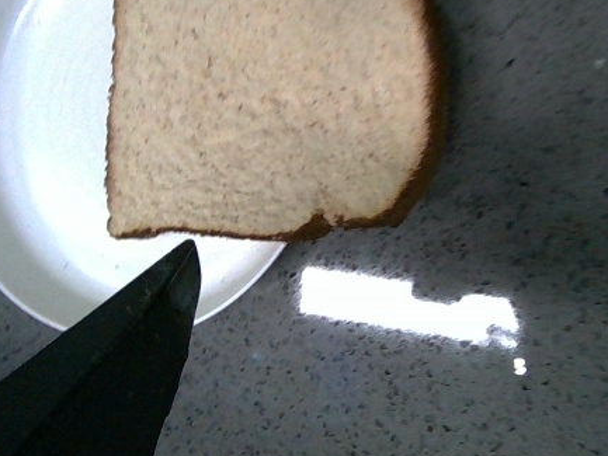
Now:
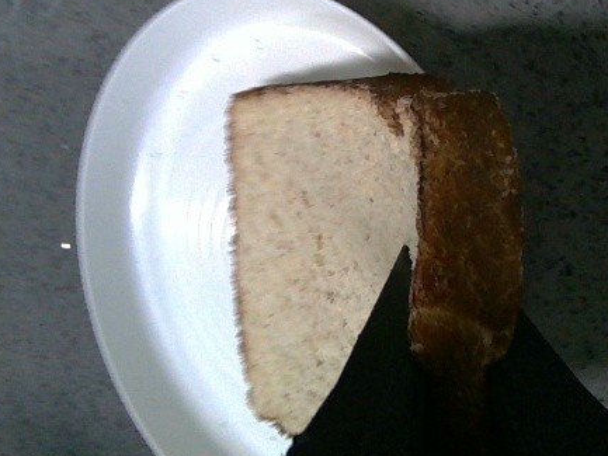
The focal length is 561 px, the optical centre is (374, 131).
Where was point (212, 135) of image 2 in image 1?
[95, 8]
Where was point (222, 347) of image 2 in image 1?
[77, 196]
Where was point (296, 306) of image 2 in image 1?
[164, 123]
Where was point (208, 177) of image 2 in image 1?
[86, 43]
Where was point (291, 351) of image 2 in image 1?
[153, 164]
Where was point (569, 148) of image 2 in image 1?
hidden
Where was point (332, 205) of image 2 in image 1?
[207, 33]
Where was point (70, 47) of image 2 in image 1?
out of view
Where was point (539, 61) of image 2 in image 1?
out of view
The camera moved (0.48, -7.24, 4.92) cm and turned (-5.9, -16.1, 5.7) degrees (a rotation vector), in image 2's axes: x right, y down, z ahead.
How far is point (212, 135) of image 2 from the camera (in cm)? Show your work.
In image 1: (95, 8)
Lens distortion: small
Without the rotation = (95, 8) rotated by (5.9, 16.1, -5.7) degrees = (255, -20)
Disparity in y = -20 - 135 = -155 px
Pixels from centre = -20 - 131 = -151 px
Depth = (focal length · move down - pixels from centre · move ahead) / disparity = (561 · (-7.24) - (-151) · 4.92) / (-155) = (-4061.64 - (-742.92)) / (-155) = -3318.72 / (-155) = 21.4 cm
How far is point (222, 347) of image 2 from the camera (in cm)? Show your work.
In image 1: (77, 196)
Lens distortion: small
Without the rotation = (77, 196) rotated by (5.9, 16.1, -5.7) degrees = (262, 153)
Disparity in y = 153 - 347 = -194 px
Pixels from centre = 153 - 131 = 22 px
Depth = (focal length · move down - pixels from centre · move ahead) / disparity = (561 · (-7.24) - 22 · 4.92) / (-194) = (-4061.64 - 108.24) / (-194) = -4169.88 / (-194) = 21.5 cm
